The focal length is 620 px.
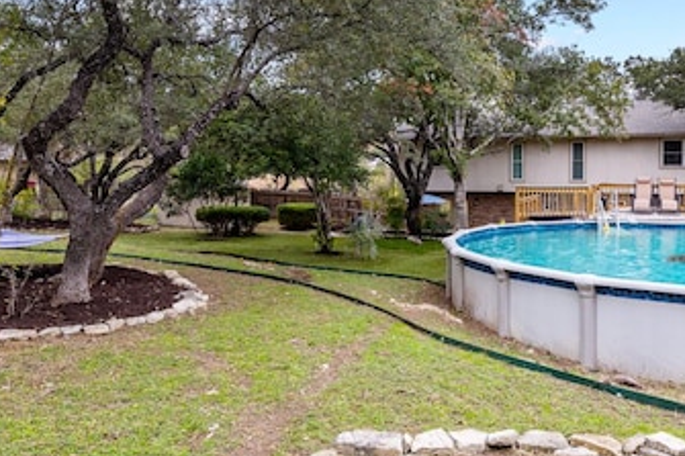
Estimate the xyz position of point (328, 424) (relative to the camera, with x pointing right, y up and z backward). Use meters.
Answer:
(-0.07, -1.33, -4.43)

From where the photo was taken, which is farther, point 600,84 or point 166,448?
point 600,84

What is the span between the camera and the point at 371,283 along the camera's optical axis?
1102cm

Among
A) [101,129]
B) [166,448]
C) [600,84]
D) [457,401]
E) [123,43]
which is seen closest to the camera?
[166,448]

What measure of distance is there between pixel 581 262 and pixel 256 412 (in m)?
7.52

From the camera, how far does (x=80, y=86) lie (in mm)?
7806

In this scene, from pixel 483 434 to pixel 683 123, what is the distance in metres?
19.3

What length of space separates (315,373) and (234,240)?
13.3 meters

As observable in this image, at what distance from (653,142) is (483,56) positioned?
1187 cm

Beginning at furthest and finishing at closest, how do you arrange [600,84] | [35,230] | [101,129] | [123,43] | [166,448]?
[35,230] > [600,84] > [101,129] > [123,43] > [166,448]

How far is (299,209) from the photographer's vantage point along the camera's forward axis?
70.2 ft

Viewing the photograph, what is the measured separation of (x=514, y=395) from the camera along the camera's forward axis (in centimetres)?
507

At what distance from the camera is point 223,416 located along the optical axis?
4662mm

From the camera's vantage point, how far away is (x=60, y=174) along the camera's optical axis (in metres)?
8.22

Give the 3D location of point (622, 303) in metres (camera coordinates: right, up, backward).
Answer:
(2.96, -0.79, -6.33)

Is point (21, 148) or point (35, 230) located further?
point (35, 230)

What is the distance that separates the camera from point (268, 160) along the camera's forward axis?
1309cm

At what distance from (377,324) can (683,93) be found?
49.9 feet

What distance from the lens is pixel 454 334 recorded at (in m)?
7.54

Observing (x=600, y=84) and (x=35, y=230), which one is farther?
(x=35, y=230)

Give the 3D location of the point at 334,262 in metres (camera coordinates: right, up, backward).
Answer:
(-0.12, -0.70, -13.56)

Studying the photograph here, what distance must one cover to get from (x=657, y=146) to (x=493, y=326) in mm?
14884

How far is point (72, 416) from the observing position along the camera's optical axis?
4.68m
